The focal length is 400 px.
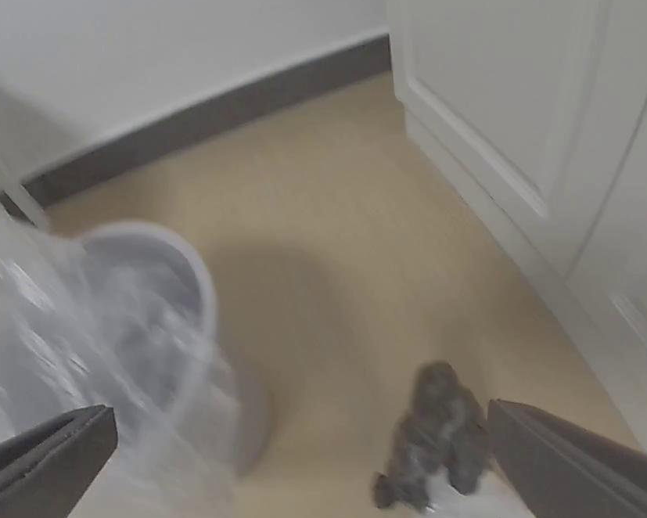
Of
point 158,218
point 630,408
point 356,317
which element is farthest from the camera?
point 158,218

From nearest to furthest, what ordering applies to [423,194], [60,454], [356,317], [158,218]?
[60,454] < [356,317] < [423,194] < [158,218]

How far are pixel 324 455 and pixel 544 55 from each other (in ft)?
1.444

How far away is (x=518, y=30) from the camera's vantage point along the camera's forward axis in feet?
0.949

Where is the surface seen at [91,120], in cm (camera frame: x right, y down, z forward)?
(-43.8, -25.4, 66.4)

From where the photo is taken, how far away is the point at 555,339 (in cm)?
45.1

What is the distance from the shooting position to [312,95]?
2.604 feet

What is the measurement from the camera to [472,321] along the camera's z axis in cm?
48.8

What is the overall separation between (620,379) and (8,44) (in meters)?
0.959

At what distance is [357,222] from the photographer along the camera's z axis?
605mm

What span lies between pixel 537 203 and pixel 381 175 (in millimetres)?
300

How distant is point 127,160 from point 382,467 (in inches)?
27.90

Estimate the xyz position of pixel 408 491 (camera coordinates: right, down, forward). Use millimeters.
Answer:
(74, 199, 324)

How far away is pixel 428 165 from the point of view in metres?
0.644

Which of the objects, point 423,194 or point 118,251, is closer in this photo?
point 118,251

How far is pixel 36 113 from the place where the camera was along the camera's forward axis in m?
0.608

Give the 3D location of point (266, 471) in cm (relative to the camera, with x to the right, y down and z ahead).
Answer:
(-6.0, 23.8, 42.8)

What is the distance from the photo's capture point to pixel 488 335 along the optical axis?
0.474 m

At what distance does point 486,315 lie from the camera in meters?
0.488

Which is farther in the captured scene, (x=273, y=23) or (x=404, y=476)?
(x=273, y=23)

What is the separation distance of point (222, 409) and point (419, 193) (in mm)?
463

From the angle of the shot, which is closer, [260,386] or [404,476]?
[404,476]

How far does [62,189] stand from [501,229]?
82.1 cm
